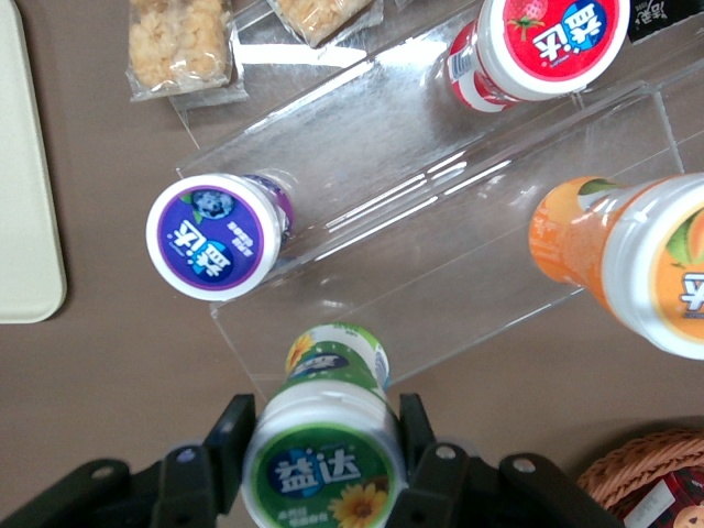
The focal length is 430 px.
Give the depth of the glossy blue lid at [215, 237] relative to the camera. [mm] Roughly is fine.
The glossy blue lid at [215, 237] sits about 178 mm away.
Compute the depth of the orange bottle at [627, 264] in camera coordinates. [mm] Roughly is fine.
124 mm, roughly.
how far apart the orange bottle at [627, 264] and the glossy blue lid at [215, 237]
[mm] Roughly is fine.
My estimate is 150 mm.
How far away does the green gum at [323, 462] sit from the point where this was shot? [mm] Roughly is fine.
That's 130 mm.
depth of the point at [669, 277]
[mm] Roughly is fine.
It's about 120 mm away.
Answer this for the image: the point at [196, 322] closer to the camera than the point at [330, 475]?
no
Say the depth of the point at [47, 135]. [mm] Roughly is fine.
It's about 334 mm away.
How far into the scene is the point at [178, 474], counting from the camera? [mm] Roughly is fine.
Around 98 mm.
